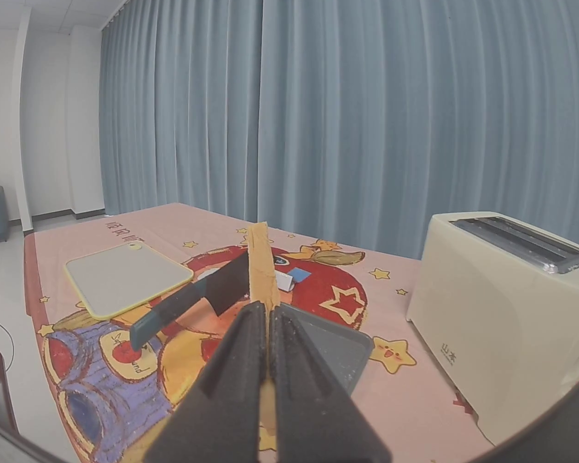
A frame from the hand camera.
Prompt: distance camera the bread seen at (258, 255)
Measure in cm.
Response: Roughly 12 cm.

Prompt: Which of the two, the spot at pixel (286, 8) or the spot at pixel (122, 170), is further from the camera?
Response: The spot at pixel (122, 170).

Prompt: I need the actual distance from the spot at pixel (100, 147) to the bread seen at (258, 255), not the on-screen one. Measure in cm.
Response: Roughly 387 cm.

